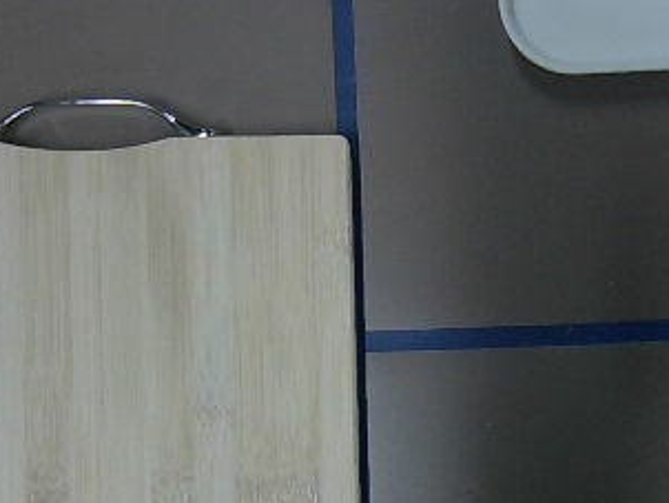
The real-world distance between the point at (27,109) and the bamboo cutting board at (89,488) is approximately 17.8 cm.
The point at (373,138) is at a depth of 49.0 cm.
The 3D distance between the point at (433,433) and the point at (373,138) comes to 14.1 cm.
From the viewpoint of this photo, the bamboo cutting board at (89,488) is 48.4 cm away.
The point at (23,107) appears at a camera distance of 50.9 cm.
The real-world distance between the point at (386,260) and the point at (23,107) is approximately 18.3 cm.
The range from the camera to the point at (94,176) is 49.5 cm.
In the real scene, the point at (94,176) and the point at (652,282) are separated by 26.3 cm, point to point.
